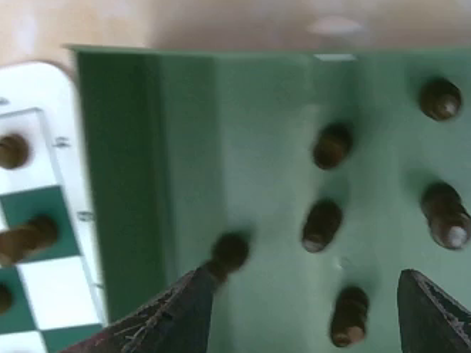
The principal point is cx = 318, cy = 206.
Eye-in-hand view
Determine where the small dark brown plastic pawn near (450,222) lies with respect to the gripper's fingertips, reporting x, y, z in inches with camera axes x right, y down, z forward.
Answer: 2.2, -0.5, 2.8
